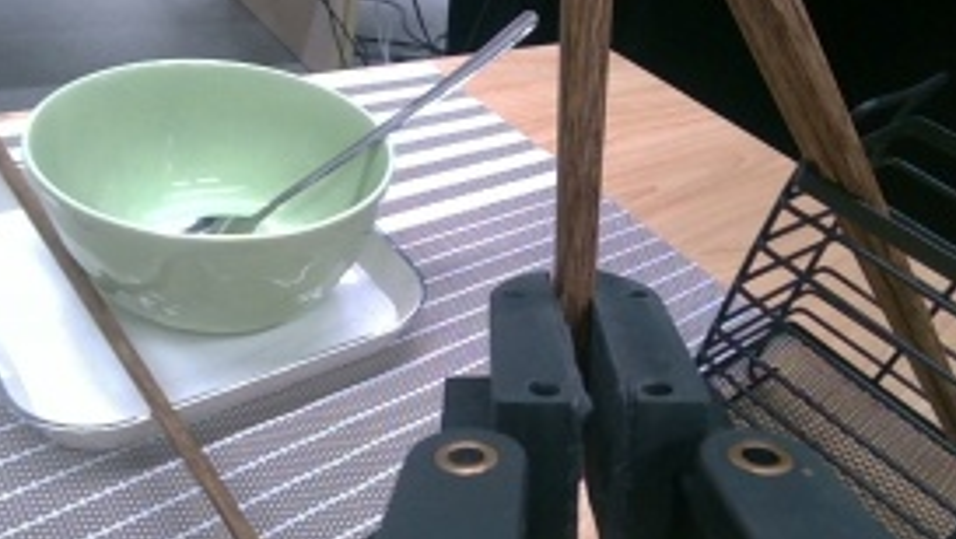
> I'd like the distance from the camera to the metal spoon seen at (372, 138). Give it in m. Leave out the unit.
0.290
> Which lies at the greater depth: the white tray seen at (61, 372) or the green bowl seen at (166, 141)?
green bowl
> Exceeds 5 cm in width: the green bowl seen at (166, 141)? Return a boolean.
true
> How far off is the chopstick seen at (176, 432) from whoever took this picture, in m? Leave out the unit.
0.221
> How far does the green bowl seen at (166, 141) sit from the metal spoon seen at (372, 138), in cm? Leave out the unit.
8.7
